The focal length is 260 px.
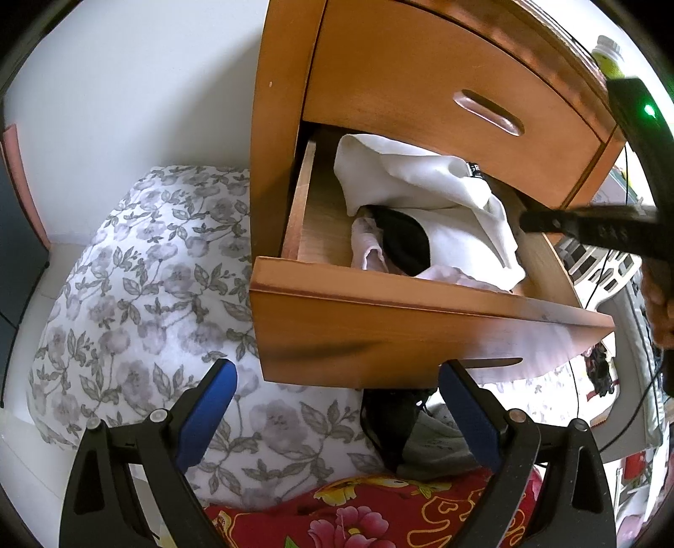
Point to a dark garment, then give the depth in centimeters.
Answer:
(392, 426), 29.4 centimeters

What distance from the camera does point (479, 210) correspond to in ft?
0.78

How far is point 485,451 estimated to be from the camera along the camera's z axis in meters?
0.06

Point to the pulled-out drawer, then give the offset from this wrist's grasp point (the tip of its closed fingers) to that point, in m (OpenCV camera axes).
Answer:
(379,333), offset (0.023, -0.012, 0.002)

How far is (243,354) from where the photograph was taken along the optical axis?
34.1cm

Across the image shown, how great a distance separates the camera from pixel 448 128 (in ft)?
0.69

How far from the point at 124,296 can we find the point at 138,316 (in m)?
0.06

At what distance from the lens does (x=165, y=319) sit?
1.107 feet

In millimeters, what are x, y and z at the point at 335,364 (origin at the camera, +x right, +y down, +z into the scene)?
(0, 51, 171)

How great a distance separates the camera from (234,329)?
358 millimetres

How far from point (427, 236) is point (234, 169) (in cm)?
57.4

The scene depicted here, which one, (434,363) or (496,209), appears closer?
(434,363)

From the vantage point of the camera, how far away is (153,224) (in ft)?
1.43

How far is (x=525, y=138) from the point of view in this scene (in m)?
0.20

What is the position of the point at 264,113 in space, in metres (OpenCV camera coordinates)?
(-0.067, -0.166, 0.197)

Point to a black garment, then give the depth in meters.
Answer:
(400, 240), 0.218 meters

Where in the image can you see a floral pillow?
(139, 295)

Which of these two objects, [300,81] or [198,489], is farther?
[198,489]

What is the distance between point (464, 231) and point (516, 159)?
0.422 ft

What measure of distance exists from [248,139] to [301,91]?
0.46 metres

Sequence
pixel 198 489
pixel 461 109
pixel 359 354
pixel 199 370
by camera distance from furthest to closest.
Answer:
pixel 199 370 → pixel 198 489 → pixel 461 109 → pixel 359 354
